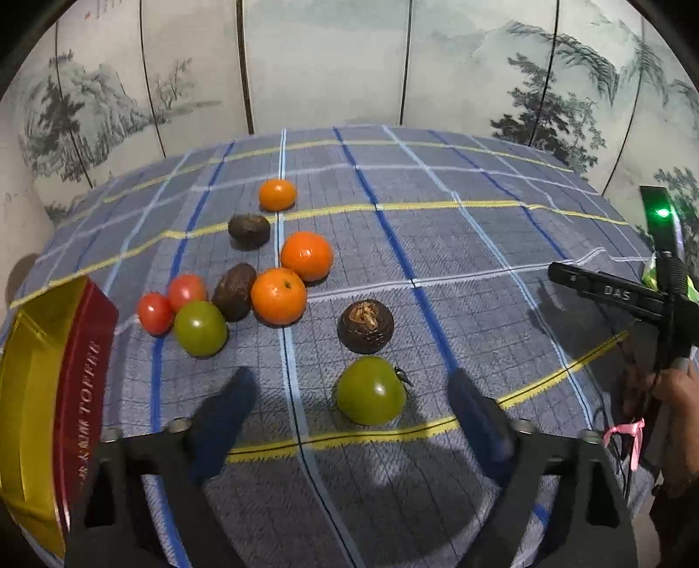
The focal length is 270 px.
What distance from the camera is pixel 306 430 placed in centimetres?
13.4

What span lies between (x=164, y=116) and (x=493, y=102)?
3.984ft

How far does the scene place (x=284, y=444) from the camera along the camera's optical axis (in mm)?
128

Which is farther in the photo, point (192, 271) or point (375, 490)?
point (192, 271)

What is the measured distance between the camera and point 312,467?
0.120 m

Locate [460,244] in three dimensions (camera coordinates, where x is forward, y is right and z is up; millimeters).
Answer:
(240, 107, 49)

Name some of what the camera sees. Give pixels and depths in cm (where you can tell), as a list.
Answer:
- painted folding screen (328, 61)
- dark brown round fruit (366, 327): 15.8 cm
- green tomato (370, 390): 12.2 cm

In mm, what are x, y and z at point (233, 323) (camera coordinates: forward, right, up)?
(179, -83, -20)

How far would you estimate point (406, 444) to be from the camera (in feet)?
0.426

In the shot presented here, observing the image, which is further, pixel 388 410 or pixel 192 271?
pixel 192 271

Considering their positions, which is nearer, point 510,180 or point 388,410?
point 388,410

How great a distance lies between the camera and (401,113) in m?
0.735

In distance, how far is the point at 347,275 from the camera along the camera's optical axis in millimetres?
210

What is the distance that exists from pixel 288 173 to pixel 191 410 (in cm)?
30.5

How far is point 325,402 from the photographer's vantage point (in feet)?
0.480

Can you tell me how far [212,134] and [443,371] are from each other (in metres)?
1.010

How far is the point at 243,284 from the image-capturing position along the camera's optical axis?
0.556 ft

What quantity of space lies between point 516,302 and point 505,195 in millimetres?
207
